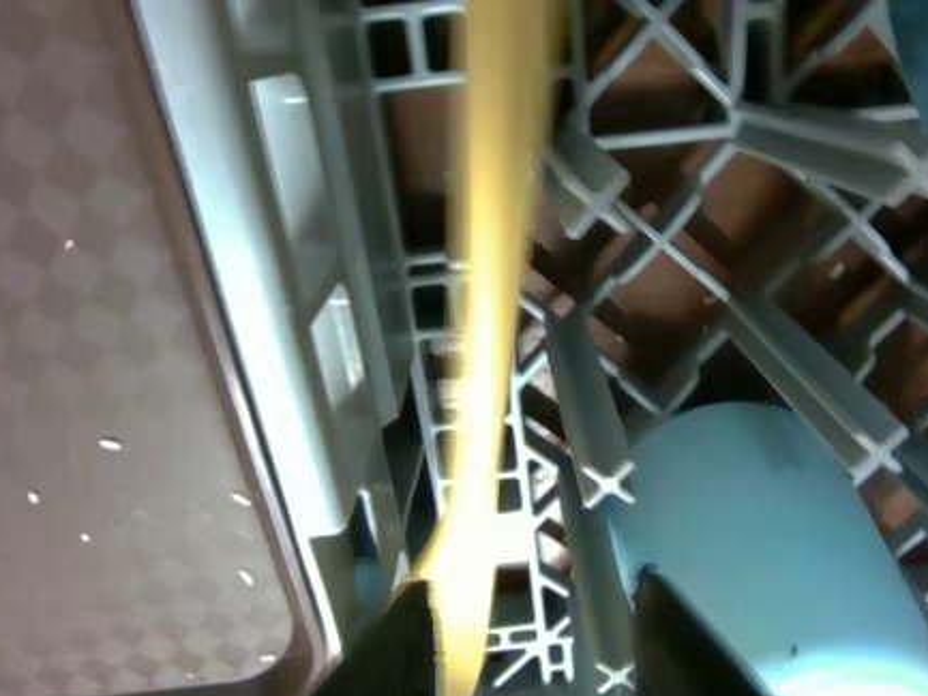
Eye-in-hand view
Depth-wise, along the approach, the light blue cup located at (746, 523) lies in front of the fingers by 6.5 cm.
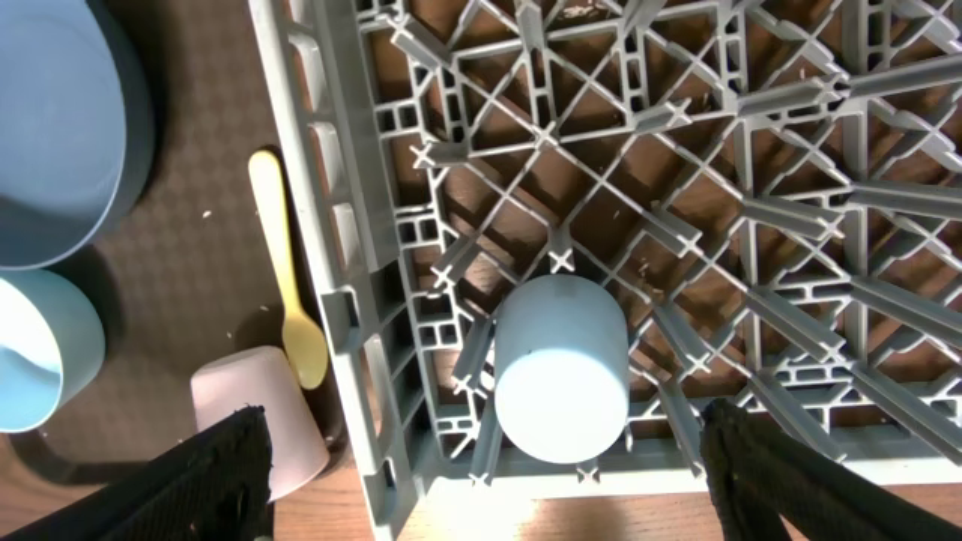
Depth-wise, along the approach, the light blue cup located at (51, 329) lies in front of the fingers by 19.6 cm.
